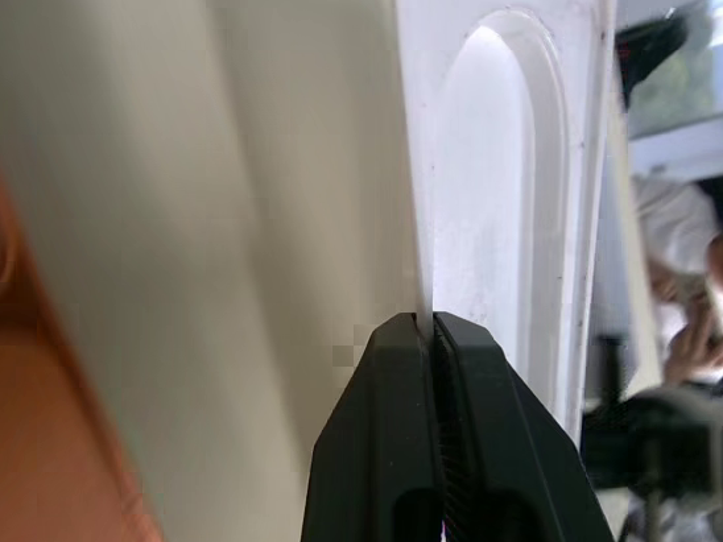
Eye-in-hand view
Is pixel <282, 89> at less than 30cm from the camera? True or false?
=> True
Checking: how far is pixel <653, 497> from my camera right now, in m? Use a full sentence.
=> The range from the camera to pixel <653, 497> is 0.248m.
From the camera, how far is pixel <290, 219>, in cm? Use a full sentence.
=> The camera sees pixel <290, 219> at a depth of 14.9cm.
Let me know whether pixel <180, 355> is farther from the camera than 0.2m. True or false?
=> False
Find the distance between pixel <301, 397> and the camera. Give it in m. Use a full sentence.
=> Pixel <301, 397> sits 0.144m from the camera.
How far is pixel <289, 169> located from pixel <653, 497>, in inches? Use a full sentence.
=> The vector from pixel <289, 169> to pixel <653, 497> has a length of 9.4in.
